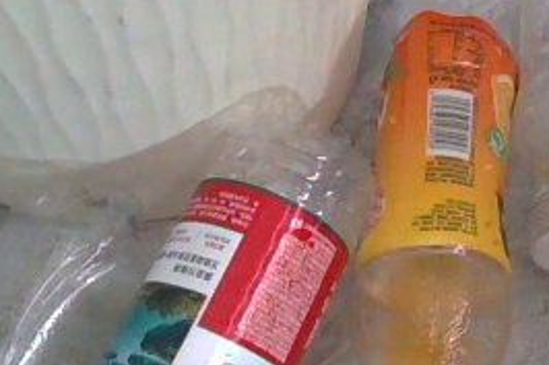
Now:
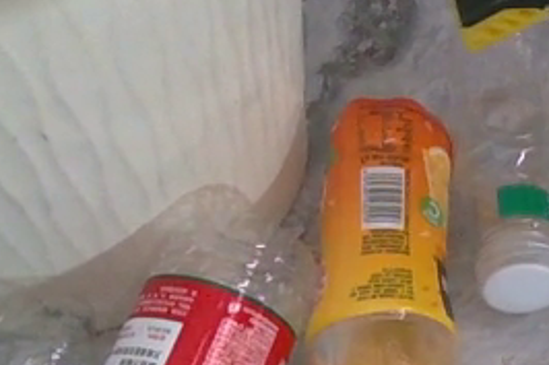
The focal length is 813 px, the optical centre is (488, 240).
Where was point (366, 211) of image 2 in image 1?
[431, 135]
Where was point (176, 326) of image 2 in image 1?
[236, 237]
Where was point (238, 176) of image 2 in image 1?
[301, 79]
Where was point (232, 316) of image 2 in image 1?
[293, 232]
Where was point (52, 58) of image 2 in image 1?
out of view
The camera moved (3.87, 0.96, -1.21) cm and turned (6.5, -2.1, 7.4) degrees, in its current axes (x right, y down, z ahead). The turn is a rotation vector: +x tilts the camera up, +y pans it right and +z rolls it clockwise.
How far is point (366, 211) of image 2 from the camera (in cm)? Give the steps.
Match in image 1: (431, 135)
Lens distortion: small
Without the rotation = (431, 135) rotated by (-6.5, 2.1, -7.4) degrees = (454, 234)
Shift in x = 454 − 366 = 88 px
Pixels from centre = 454 − 488 = -34 px
Depth = (focal length × move right − pixels from centre × move ahead) / shift = (813 × 3.87 − (-34) × (-1.21)) / 88 = (3146.31 − 41.14) / 88 = 3105.17 / 88 = 35.3 cm
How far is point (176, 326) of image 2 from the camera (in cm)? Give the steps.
Match in image 1: (236, 237)
Lens distortion: small
Without the rotation = (236, 237) rotated by (-6.5, 2.1, -7.4) degrees = (274, 360)
Shift in x = 274 − 176 = 98 px
Pixels from centre = 274 − 488 = -214 px
Depth = (focal length × move right − pixels from centre × move ahead) / shift = (813 × 3.87 − (-214) × (-1.21)) / 98 = (3146.31 − 258.94) / 98 = 2887.37 / 98 = 29.5 cm
